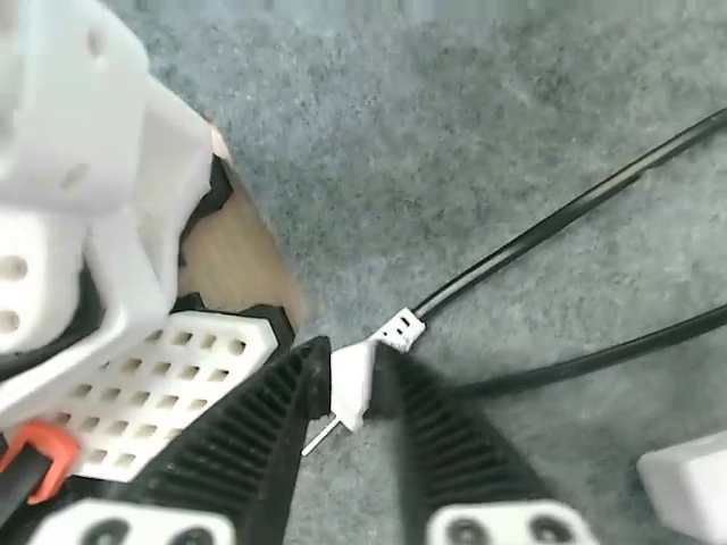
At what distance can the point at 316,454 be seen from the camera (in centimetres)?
17.2

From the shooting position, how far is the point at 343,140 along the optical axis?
0.557ft

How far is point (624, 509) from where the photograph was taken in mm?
162

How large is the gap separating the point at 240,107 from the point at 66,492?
13.6cm

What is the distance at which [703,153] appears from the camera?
0.162 meters

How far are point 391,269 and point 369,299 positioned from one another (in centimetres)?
1.2

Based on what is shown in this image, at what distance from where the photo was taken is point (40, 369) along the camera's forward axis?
0.113 metres

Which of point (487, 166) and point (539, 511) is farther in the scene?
point (487, 166)

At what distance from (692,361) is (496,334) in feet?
0.195

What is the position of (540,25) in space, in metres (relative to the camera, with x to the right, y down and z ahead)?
(0.057, -0.076, 0.162)

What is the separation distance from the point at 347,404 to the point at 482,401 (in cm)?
4.4

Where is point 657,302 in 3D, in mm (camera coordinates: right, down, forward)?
(93, 11, 161)

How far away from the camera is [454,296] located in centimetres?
16.6

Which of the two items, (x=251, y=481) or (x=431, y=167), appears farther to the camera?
(x=431, y=167)

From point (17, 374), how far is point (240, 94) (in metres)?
0.107

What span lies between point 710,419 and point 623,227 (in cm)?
6.5

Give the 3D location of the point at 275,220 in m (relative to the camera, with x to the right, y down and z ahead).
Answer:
(-0.028, -0.016, 0.173)

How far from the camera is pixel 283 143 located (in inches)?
6.76

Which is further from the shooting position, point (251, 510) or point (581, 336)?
point (581, 336)

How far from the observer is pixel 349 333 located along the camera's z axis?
0.558 ft

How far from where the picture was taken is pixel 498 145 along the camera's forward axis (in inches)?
6.49
